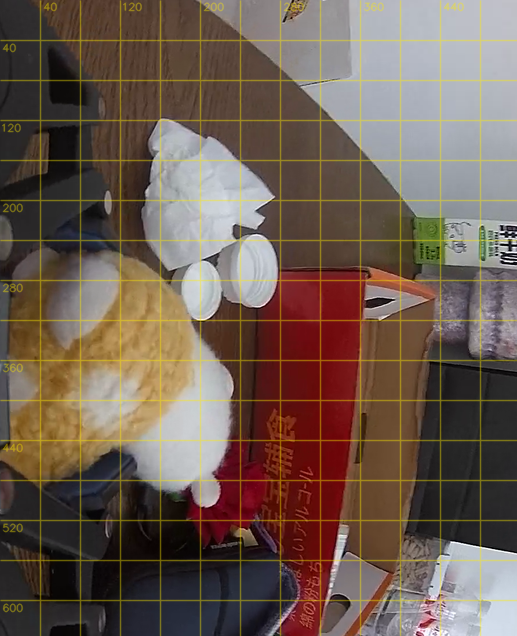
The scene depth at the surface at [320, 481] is 24.7 centimetres.
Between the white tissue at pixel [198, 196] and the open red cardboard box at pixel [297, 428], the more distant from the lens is the open red cardboard box.
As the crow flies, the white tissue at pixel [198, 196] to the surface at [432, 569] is 65.2 centimetres.
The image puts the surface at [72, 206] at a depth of 8.3 centimetres.
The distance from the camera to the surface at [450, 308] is 59.6 centimetres.
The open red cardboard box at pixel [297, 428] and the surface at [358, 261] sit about 23.2 centimetres from each other.
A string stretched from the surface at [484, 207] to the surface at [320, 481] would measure 63.1 centimetres.
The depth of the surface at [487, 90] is 66.6 centimetres.
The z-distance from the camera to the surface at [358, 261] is 43.6 centimetres.
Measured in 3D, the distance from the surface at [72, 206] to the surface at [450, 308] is 60.5 centimetres.
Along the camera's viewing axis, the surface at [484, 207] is 67.2 centimetres out.
